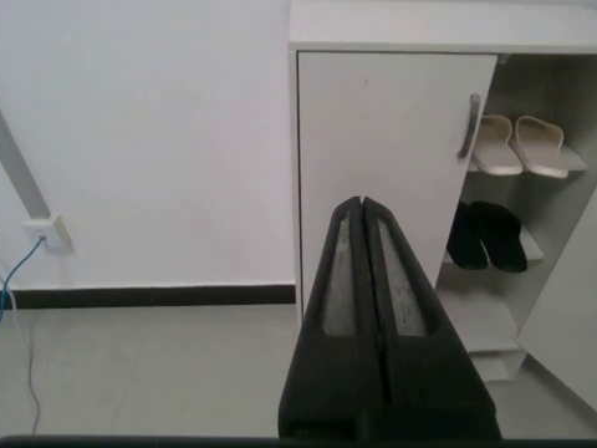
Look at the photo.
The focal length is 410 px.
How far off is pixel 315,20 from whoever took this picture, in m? 0.495
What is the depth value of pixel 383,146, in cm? 50.7
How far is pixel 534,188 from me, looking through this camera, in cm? 76.6
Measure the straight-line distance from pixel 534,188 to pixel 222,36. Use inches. 25.0
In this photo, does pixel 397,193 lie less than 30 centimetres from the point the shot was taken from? No.
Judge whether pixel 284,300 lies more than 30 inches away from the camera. Yes.
